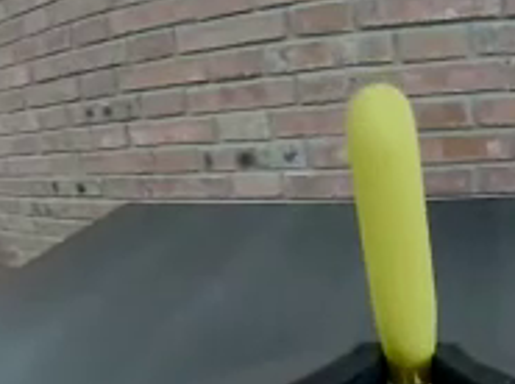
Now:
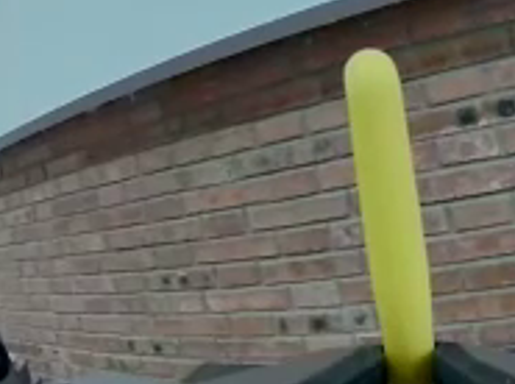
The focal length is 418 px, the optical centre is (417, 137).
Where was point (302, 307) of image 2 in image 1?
[228, 140]
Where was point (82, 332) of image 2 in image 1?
[8, 177]
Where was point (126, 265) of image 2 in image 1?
[50, 98]
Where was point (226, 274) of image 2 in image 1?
[152, 102]
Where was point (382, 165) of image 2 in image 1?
moved
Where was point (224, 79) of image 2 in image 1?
out of view
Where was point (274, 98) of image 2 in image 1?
out of view
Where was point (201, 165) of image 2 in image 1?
out of view
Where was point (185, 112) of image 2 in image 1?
out of view
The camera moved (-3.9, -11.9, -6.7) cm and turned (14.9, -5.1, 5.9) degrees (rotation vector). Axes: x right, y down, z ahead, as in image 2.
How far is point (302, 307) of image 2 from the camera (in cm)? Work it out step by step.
Same point in image 1: (228, 140)
Lens distortion: too large to triangulate
Estimated depth ~ 83.3 cm
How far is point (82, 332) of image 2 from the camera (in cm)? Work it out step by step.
Same point in image 1: (8, 177)
Lens distortion: too large to triangulate
Estimated depth ~ 101.0 cm
